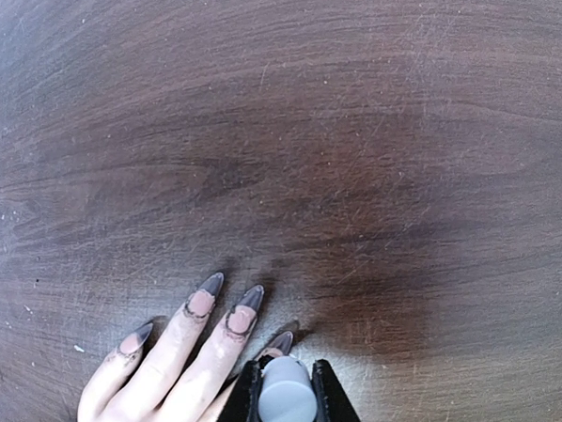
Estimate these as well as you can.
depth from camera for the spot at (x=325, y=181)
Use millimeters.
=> 129 mm
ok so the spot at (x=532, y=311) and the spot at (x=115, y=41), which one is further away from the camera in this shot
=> the spot at (x=115, y=41)
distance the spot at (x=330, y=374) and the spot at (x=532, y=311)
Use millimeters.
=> 105 mm
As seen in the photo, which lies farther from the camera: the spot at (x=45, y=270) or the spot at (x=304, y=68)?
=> the spot at (x=45, y=270)
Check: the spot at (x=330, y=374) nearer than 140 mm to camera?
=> yes
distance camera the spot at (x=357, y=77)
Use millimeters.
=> 126 mm
